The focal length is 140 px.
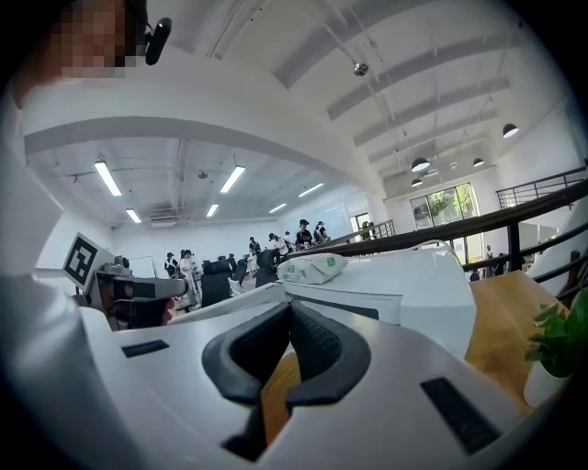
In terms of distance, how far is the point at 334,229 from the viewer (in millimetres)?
4741

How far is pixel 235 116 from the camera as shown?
1.01 metres

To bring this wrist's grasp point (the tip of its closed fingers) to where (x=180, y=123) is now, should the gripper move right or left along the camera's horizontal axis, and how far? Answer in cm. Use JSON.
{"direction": "left", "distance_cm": 83.0}

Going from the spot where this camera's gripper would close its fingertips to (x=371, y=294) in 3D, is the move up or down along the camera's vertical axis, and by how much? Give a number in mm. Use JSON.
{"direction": "down", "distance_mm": 49}

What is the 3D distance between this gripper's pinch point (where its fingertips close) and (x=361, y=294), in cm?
17.4

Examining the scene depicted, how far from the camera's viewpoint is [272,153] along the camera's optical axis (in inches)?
57.86

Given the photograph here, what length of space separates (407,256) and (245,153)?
392.5 centimetres

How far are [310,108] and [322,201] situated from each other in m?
3.19

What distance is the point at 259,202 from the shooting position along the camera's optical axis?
570.9 cm

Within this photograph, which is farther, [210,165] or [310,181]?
[310,181]

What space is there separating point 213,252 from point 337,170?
16.967 ft

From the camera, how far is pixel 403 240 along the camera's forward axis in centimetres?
57.8

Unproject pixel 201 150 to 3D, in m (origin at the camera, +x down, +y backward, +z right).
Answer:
(-1.880, -2.560, -2.056)

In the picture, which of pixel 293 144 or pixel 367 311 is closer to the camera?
pixel 367 311

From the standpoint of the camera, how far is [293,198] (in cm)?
551.8

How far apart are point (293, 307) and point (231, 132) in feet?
4.61

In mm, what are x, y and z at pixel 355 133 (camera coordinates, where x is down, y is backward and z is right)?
(-2788, -3221, 1776)

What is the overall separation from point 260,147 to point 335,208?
3.92 meters

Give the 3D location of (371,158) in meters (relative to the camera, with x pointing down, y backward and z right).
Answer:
(-2.660, -4.227, 2.854)

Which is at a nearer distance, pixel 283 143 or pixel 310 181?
pixel 283 143

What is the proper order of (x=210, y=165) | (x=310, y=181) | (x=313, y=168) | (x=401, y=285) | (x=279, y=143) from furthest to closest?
(x=310, y=181) > (x=210, y=165) > (x=313, y=168) > (x=279, y=143) > (x=401, y=285)

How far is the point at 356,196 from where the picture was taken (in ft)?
14.83

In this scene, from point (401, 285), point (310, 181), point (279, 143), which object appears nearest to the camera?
point (401, 285)

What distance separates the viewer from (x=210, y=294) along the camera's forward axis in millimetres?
1623

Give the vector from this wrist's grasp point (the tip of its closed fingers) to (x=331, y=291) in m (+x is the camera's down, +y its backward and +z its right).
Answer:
(0.067, -0.157, 0.087)

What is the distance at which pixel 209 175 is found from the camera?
358.9cm

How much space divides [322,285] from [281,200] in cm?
559.8
